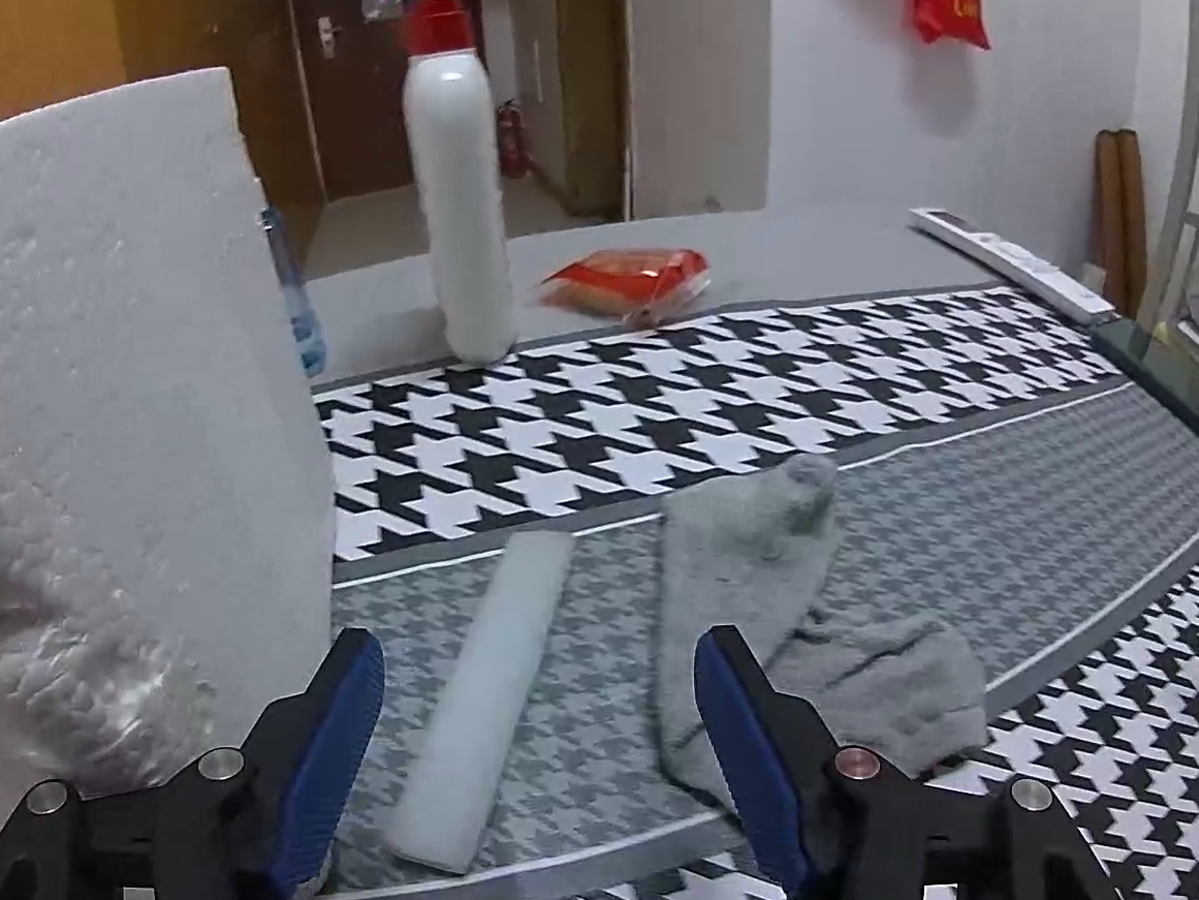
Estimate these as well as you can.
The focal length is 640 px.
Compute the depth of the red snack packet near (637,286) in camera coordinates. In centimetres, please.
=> 31.1 cm
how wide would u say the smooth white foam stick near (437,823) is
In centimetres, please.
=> 2.1 cm
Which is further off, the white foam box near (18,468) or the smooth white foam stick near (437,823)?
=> The smooth white foam stick
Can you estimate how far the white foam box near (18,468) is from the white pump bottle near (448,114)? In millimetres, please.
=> 225 mm
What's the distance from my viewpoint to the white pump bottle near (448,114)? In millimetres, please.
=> 226 mm
